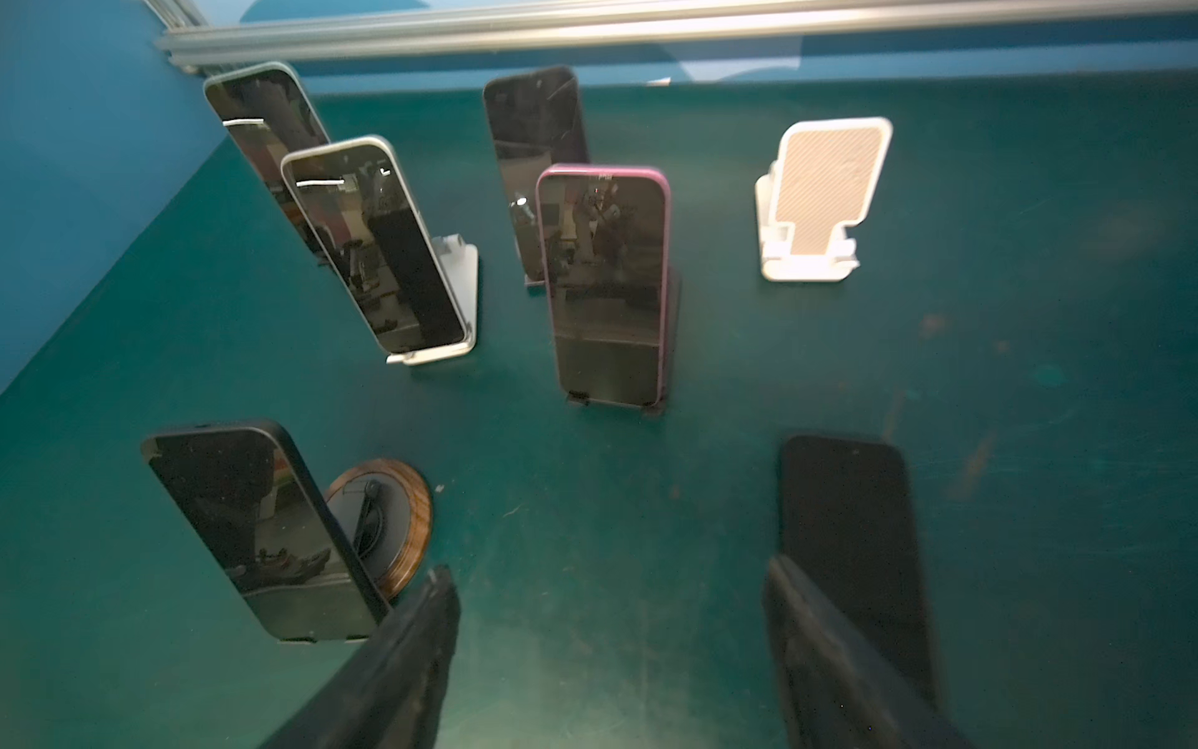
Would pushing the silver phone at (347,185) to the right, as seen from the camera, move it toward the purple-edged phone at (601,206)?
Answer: Yes.
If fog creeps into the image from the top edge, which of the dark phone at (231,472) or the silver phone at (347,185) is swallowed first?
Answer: The silver phone.
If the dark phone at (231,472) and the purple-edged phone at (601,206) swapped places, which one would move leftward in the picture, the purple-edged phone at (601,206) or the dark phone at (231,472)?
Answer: The purple-edged phone.
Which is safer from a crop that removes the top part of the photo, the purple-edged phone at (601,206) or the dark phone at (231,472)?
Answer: The dark phone.
